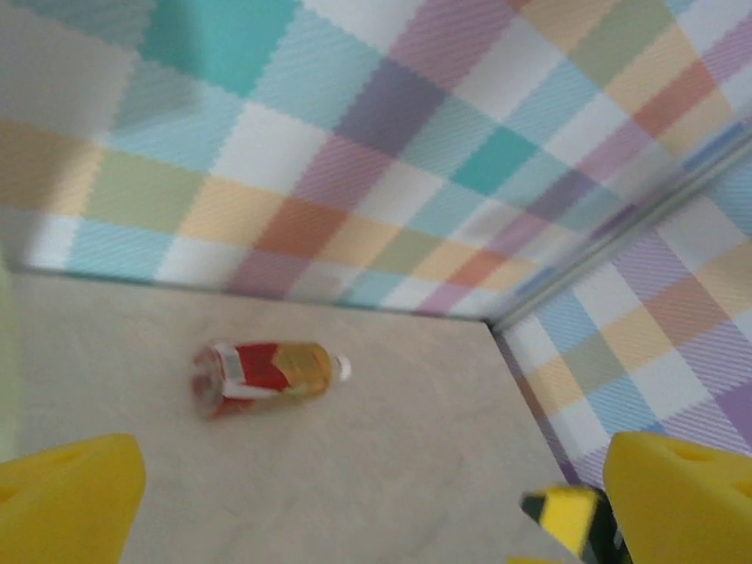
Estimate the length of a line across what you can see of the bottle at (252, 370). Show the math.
Physical size ≈ 15.3 cm
Edges: (191, 383), (332, 354)
Size in pixels = √((332 − 191)² + (383 − 354)²) = 144 px
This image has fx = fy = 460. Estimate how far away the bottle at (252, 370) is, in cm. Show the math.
Depth = focal length × physical size ÷ size in pixels = 460 × 15.3 ÷ 144 = 48.9 cm
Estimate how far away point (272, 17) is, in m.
0.339
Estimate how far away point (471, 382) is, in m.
0.786
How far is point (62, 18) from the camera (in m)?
0.297
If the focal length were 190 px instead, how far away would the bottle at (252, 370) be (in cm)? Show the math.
Depth = focal length × physical size ÷ size in pixels = 190 × 15.3 ÷ 144 = 20.2 cm
